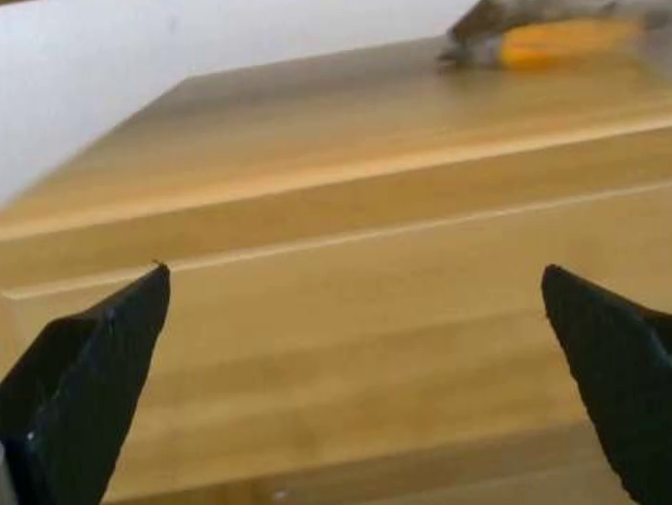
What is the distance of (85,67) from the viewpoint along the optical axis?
67.2 cm

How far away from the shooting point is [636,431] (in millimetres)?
91

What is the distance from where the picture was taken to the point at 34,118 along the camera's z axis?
0.684 metres

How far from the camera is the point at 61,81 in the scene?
674mm

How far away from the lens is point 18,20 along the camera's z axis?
25.44 inches

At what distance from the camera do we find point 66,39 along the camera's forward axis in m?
0.660

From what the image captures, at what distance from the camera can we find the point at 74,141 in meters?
0.696

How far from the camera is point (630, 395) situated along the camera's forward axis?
0.305 ft
